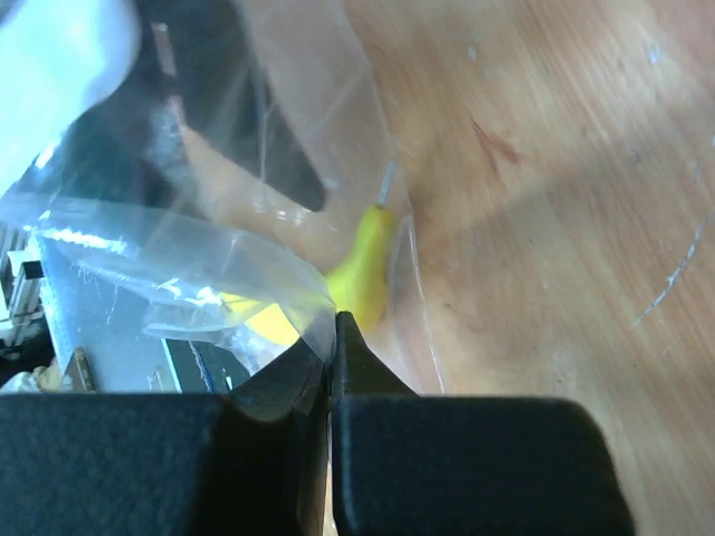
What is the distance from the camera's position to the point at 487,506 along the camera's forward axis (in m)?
0.029

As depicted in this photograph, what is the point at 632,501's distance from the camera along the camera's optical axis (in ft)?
0.473

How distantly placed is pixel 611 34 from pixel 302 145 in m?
0.136

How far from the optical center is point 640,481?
0.142m

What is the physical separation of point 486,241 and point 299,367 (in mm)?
102

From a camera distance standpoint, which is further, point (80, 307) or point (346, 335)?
point (80, 307)

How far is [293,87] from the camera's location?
0.705 ft

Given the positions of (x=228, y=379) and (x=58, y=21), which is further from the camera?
(x=228, y=379)

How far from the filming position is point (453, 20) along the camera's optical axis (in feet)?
0.537

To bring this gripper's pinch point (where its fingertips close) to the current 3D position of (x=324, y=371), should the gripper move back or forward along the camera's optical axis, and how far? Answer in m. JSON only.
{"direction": "back", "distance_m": 0.055}

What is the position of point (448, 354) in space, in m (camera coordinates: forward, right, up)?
(0.186, 0.040, -0.038)

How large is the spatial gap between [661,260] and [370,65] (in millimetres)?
138

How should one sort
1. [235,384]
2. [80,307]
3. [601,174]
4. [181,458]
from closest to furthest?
[181,458], [601,174], [235,384], [80,307]

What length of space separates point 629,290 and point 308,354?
0.104 m

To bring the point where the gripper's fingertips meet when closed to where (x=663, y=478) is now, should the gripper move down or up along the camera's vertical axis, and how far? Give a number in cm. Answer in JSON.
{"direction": "down", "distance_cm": 4.9}

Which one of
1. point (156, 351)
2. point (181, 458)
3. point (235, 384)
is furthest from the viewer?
point (156, 351)

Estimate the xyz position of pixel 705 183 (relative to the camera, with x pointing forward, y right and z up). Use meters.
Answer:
(0.120, 0.098, 0.023)

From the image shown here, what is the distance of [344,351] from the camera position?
0.338 feet

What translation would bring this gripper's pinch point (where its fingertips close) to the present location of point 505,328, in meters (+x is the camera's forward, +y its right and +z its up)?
(0.018, 0.065, -0.005)

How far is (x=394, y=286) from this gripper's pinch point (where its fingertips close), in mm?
59

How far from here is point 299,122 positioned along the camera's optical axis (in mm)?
217

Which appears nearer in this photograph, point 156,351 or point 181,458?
point 181,458

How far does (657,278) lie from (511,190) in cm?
5.4

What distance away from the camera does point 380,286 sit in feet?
0.627

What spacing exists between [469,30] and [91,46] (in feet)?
0.425

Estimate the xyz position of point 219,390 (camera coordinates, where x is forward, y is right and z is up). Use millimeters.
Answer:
(330, -103, -96)

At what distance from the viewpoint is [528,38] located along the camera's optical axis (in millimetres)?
146
